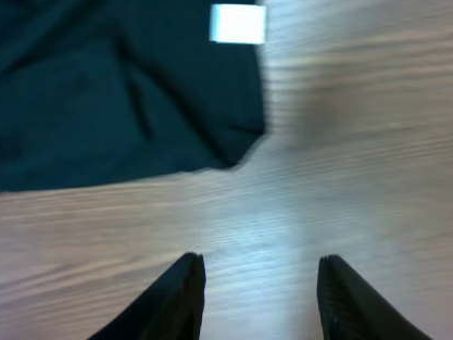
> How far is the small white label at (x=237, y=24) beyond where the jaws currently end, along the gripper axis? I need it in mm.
207 mm
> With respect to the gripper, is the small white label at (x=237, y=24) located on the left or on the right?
left
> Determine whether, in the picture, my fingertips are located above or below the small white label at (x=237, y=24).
below
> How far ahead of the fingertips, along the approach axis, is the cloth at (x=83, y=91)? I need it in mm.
211 mm
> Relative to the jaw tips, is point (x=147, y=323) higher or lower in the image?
lower
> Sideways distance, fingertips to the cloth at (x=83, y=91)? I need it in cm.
14.9 cm left
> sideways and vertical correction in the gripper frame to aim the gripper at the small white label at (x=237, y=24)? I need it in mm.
18 mm left; 42 mm up
